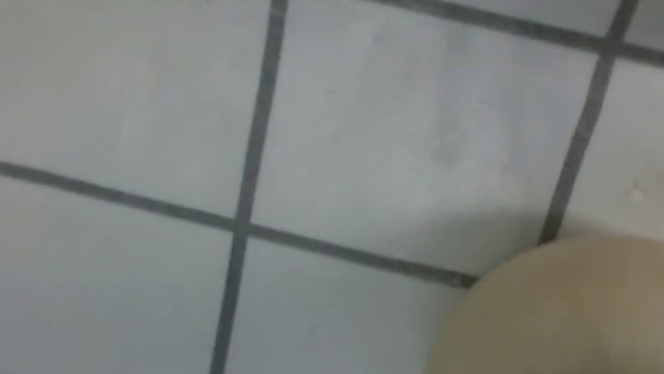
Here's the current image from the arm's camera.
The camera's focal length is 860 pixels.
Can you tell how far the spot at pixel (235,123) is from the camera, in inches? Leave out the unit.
5.4

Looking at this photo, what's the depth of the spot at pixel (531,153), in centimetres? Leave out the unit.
13.3

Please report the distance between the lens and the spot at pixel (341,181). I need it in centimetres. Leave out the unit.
13.8

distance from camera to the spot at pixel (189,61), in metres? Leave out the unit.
0.135

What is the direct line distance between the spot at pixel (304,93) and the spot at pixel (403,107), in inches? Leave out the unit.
0.6

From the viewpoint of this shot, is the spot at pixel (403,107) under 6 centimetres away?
No.

